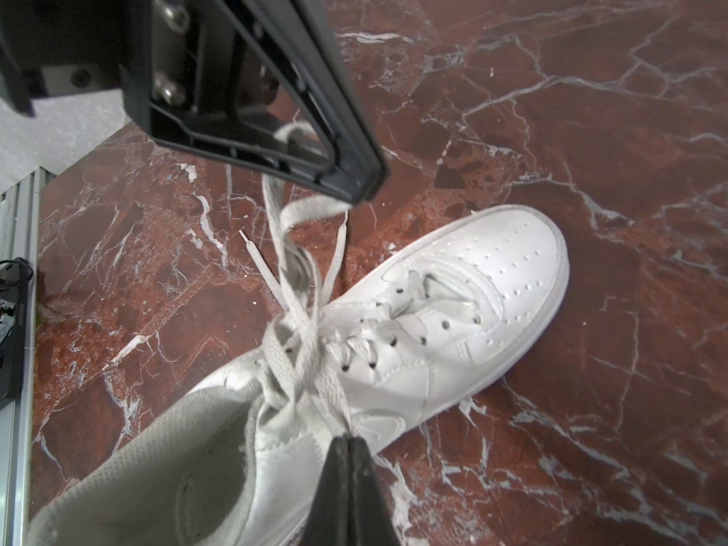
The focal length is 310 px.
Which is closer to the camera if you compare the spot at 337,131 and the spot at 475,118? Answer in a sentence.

The spot at 337,131 is closer.

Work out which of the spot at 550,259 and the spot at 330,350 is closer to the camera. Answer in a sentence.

The spot at 330,350 is closest.

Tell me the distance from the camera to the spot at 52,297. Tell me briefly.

Around 13.5 in.

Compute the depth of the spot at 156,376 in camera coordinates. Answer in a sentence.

It's 10.2 in away.

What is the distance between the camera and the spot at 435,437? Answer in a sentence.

It's 7.5 in away.

